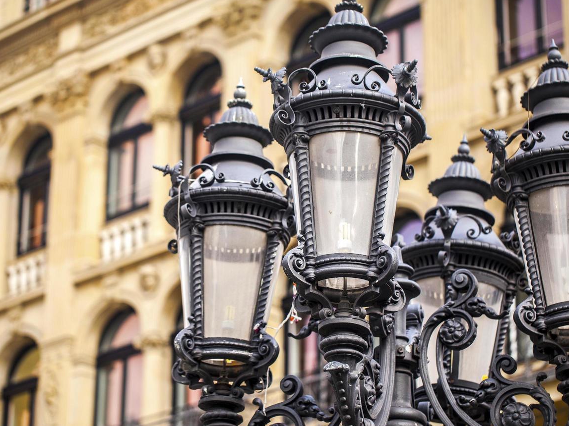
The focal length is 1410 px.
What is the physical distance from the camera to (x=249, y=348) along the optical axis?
6.24 m

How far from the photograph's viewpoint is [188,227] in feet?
21.4

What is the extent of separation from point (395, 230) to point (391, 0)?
3.32 metres

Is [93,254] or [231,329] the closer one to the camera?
[231,329]

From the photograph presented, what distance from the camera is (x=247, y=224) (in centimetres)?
649

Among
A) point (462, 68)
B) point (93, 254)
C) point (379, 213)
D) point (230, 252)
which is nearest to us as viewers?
point (379, 213)

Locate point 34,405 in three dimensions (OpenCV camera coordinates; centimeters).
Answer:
(-383, 295, 2163)

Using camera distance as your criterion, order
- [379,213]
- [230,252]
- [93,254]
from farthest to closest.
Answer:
[93,254] > [230,252] > [379,213]

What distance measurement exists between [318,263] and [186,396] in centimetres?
1431

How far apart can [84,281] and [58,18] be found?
4.72 metres

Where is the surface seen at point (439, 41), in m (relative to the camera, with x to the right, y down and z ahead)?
(1.94, -2.14, 17.64)

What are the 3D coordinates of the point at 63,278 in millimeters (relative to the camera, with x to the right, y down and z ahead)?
(-3323, 989, 21234)

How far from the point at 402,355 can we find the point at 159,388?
45.3ft

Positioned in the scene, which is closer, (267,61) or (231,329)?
(231,329)

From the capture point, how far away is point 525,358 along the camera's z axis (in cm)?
1469

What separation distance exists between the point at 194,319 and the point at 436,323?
107cm

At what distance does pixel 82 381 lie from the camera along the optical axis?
2041cm

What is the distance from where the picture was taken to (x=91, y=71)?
875 inches

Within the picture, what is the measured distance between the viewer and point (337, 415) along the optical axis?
19.2 feet

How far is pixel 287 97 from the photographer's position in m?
5.72

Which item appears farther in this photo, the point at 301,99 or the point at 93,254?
the point at 93,254

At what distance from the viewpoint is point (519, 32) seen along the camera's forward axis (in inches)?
681

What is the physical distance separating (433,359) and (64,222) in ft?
48.7
